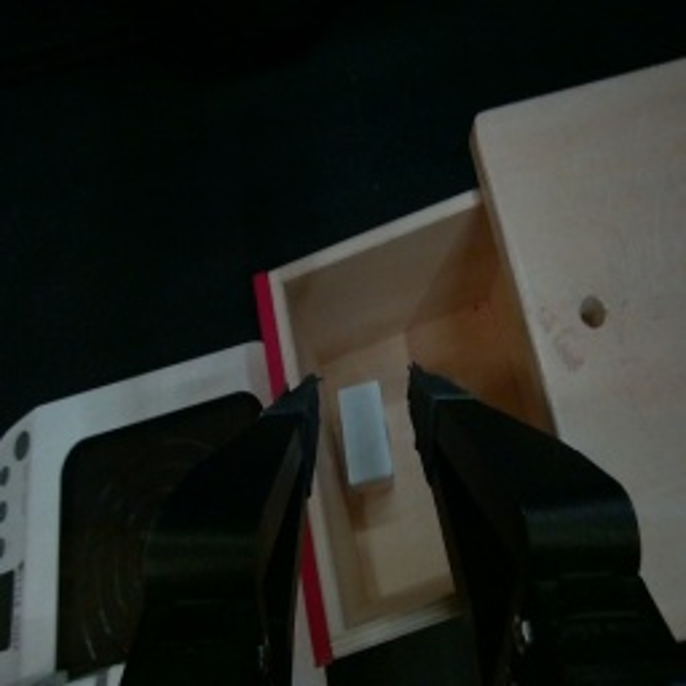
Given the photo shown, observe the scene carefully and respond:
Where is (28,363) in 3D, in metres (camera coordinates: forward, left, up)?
(0.273, 0.208, -0.011)

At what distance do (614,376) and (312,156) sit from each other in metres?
0.218

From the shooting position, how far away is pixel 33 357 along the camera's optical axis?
0.896 ft

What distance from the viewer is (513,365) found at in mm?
237

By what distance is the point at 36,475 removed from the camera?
230 mm

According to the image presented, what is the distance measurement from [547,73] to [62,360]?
1.188 feet

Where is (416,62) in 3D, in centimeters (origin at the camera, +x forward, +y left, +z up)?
(31.1, -5.3, 15.5)

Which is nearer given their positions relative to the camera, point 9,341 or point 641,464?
point 641,464

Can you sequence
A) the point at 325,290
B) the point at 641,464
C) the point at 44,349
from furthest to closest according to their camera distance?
the point at 44,349 → the point at 325,290 → the point at 641,464

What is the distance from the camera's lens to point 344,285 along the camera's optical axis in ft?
0.636

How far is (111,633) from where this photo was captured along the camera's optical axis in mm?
208

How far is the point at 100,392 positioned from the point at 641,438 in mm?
260

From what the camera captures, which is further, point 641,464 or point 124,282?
point 124,282

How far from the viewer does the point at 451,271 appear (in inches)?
8.41

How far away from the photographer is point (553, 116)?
180 millimetres

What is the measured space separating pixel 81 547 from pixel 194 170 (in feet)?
0.645

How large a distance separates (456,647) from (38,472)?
234mm

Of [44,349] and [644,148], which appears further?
[44,349]

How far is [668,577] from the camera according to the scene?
12.8cm

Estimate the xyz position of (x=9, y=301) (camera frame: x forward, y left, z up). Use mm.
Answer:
(288, 232, 20)

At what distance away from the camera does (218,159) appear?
0.999ft

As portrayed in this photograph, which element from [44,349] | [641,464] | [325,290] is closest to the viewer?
[641,464]

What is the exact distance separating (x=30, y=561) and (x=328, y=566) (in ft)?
0.580
